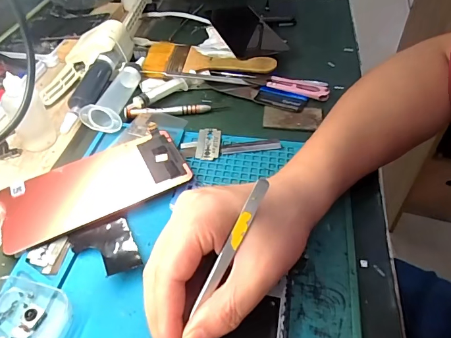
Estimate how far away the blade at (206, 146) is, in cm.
36.4
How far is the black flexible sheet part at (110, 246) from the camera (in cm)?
28.3
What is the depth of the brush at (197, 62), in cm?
46.4
